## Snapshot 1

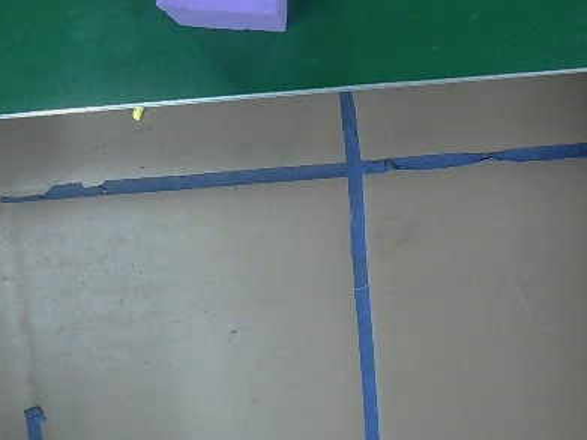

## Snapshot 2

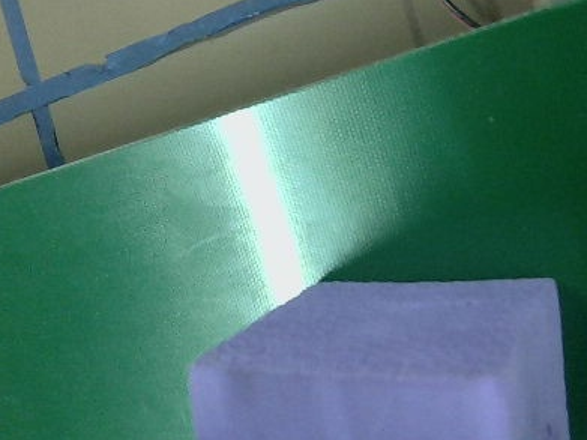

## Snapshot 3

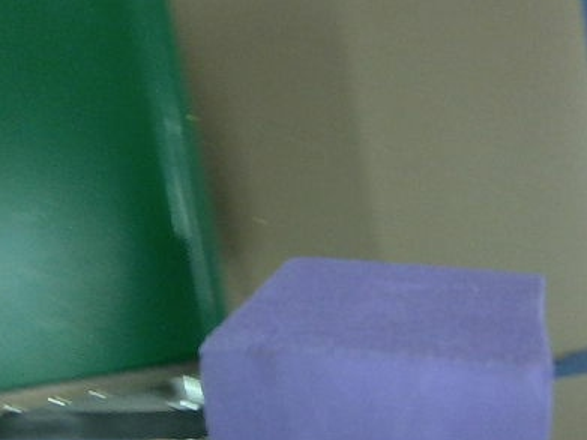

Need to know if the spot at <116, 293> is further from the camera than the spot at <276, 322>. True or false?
True
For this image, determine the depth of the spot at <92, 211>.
0.210 m
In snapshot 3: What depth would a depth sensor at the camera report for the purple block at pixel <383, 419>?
0.119 m
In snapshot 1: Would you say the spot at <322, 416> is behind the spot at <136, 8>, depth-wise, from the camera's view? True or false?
True
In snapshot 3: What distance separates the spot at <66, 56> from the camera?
0.205 m
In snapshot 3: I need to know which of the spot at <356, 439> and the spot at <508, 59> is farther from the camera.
The spot at <508, 59>
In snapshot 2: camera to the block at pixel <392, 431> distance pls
0.120 m
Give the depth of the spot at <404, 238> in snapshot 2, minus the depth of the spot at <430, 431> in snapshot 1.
-0.337 m
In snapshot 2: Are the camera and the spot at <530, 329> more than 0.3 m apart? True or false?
False
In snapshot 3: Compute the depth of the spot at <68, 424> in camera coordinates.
0.239 m
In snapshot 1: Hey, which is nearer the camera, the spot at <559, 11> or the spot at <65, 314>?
The spot at <559, 11>
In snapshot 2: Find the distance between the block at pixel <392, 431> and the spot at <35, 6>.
0.247 m
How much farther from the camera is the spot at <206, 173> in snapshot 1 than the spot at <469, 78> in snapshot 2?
0.340 m
